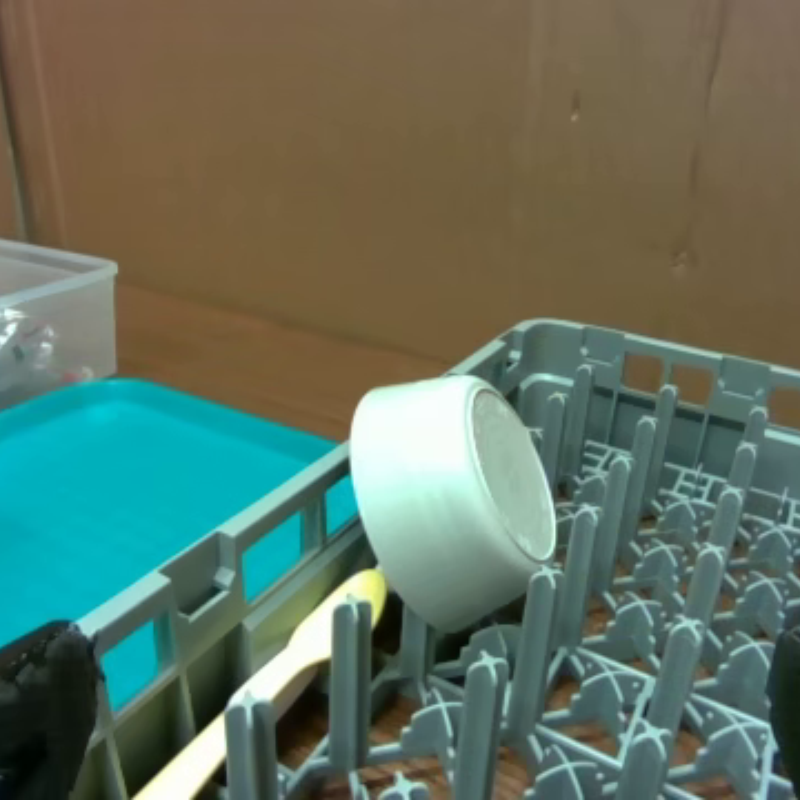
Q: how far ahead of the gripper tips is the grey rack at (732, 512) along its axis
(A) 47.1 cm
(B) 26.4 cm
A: (B) 26.4 cm
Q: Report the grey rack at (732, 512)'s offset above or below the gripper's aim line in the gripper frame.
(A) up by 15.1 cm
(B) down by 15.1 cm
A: (B) down by 15.1 cm
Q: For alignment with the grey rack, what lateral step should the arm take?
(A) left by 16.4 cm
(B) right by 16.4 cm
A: (B) right by 16.4 cm
